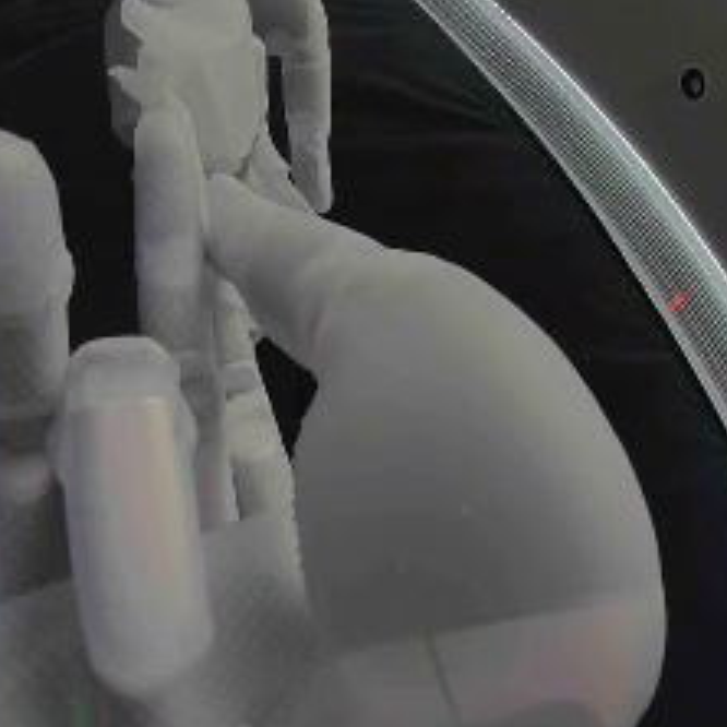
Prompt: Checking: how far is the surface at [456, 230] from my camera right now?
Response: 42.0 in

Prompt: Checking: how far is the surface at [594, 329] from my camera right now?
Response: 43.6 in

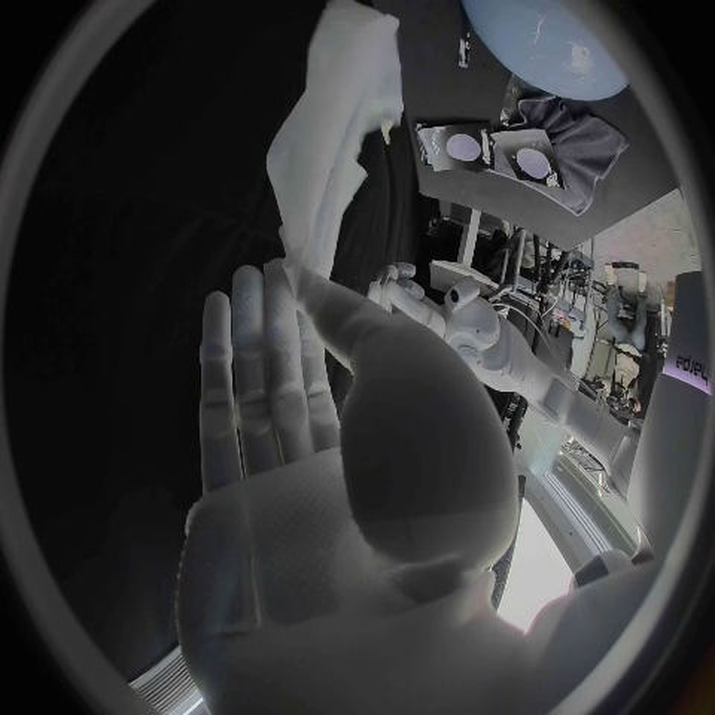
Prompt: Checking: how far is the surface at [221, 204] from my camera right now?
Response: 13.0 in

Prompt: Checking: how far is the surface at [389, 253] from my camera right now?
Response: 55.3 in

